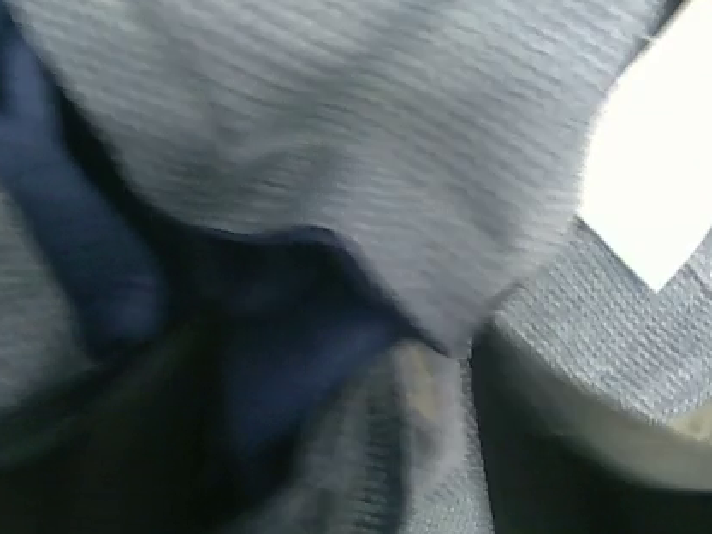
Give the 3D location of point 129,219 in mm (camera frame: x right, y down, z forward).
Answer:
(-32, -7, 96)

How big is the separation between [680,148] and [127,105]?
15.9cm

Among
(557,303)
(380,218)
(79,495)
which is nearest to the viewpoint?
(79,495)

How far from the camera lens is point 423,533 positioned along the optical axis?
0.224m

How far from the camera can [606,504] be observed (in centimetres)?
6.0

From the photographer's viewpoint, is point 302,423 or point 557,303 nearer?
point 302,423

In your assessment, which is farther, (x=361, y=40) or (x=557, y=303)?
(x=557, y=303)

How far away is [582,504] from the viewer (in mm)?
67

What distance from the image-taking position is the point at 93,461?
0.083 metres

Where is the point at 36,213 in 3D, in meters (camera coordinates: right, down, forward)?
(-0.043, -0.007, 0.091)

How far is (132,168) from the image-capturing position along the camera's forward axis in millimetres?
95

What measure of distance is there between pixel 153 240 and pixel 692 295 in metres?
0.168

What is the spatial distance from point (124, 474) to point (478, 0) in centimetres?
8.3

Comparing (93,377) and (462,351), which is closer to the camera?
(93,377)

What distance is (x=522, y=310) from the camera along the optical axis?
189 millimetres

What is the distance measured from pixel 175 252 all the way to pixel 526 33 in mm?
61

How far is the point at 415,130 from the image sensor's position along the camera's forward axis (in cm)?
9.9

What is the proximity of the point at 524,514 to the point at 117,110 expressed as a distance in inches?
3.10

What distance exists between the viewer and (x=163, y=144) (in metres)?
0.094

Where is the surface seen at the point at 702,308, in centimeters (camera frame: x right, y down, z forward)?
(10.6, 1.3, 20.3)

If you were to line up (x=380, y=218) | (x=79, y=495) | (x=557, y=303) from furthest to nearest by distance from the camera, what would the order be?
(x=557, y=303), (x=380, y=218), (x=79, y=495)

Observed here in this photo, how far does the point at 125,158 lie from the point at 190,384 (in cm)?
4.2

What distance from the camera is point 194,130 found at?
0.094 metres
